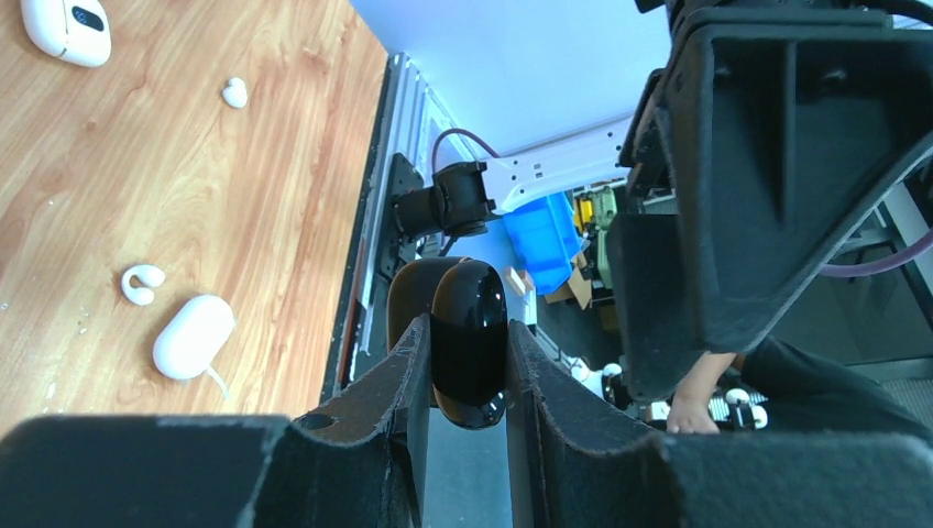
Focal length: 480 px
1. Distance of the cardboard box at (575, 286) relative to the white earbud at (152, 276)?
~369.3 cm
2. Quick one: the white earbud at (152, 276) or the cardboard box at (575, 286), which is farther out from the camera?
the cardboard box
